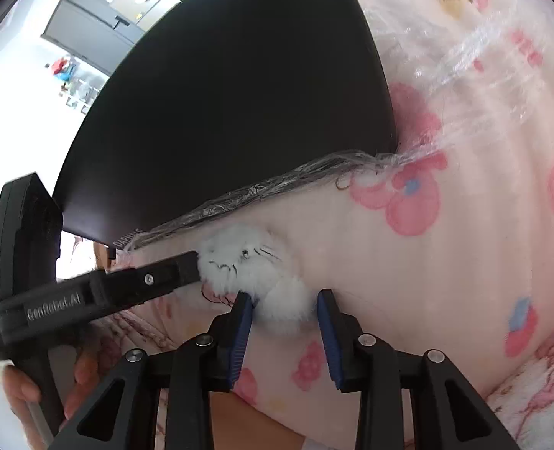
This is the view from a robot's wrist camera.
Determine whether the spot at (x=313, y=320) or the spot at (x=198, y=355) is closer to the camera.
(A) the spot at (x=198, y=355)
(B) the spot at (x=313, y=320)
A
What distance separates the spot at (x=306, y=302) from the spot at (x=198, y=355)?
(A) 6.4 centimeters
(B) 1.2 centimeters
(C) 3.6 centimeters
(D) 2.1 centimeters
A
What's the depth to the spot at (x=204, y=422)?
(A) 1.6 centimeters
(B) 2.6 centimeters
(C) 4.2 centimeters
C
